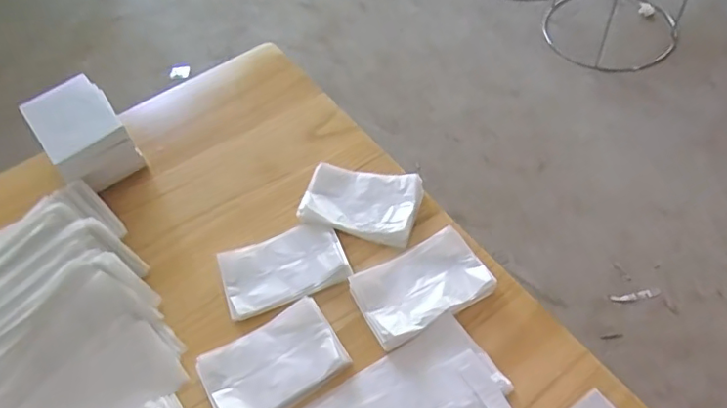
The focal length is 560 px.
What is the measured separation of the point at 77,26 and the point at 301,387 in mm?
1499

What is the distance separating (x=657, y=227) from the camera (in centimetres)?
108.5

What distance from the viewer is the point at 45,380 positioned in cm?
52.3

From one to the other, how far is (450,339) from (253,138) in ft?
1.19

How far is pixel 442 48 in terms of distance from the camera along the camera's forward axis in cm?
149.6

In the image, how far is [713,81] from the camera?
1306 mm

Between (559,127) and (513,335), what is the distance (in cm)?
84.8

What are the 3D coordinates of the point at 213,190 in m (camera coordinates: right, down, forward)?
(-0.183, -0.016, 0.678)

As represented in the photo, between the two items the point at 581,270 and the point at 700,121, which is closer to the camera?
the point at 581,270

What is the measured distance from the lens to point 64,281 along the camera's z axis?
54.1 centimetres

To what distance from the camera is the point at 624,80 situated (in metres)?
1.33

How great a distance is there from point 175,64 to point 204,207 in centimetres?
99.1

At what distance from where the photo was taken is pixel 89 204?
0.62 metres

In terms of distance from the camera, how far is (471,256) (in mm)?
576

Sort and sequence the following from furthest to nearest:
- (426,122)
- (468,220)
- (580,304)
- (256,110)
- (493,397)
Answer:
(426,122) → (468,220) → (580,304) → (256,110) → (493,397)

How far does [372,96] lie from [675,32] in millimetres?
764

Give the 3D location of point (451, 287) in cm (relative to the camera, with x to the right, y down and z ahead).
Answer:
(8.8, 8.3, 55.5)

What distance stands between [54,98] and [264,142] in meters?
0.24

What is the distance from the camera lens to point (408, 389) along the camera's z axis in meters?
0.51

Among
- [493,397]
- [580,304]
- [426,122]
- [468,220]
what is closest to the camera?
[493,397]

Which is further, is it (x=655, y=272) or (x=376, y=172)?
(x=655, y=272)

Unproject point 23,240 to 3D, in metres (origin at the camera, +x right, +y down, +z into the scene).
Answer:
(-0.347, 0.037, 0.569)
